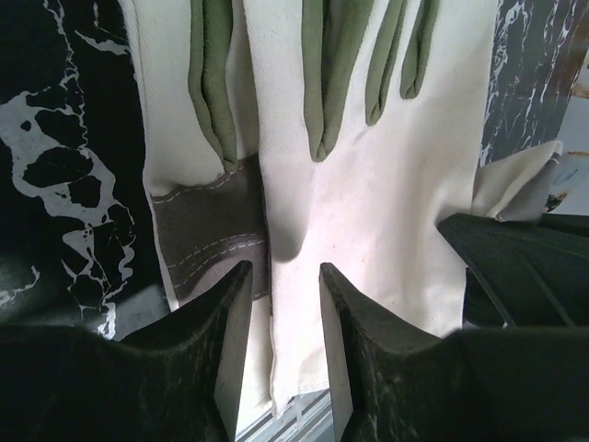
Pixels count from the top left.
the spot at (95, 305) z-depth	0.129m
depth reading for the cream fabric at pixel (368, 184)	0.182m
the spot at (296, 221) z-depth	0.152m
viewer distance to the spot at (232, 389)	0.090m
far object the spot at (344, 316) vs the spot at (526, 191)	the spot at (526, 191)
